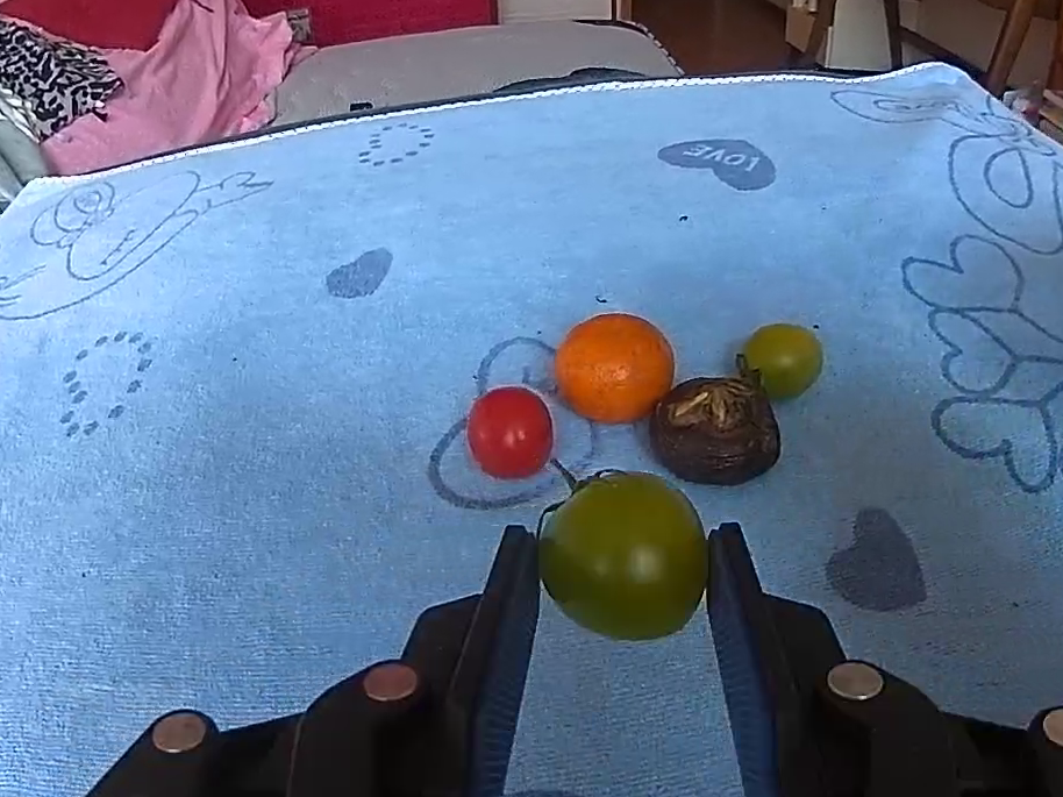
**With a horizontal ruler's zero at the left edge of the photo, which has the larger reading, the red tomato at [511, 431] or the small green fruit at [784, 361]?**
the small green fruit

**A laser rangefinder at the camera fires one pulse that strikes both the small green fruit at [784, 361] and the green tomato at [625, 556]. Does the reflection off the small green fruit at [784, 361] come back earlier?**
no

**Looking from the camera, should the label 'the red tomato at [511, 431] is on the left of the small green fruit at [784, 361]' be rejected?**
no

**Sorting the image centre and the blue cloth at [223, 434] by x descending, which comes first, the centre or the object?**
the centre

